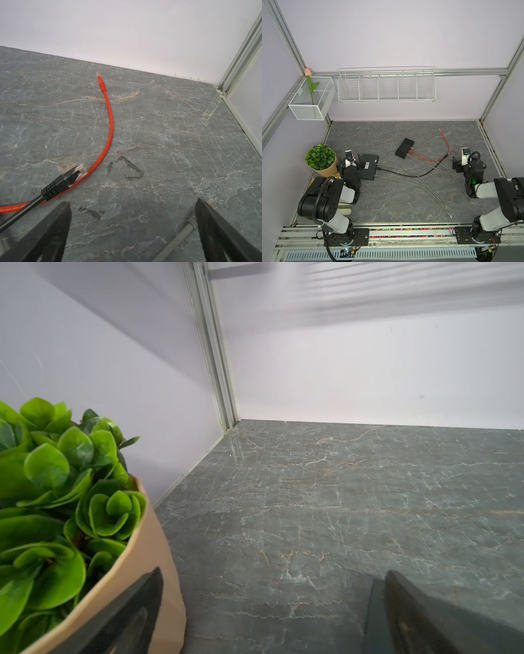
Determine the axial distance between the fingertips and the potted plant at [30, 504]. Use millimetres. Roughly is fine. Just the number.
19

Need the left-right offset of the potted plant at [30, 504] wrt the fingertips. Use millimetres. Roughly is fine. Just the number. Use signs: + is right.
-102

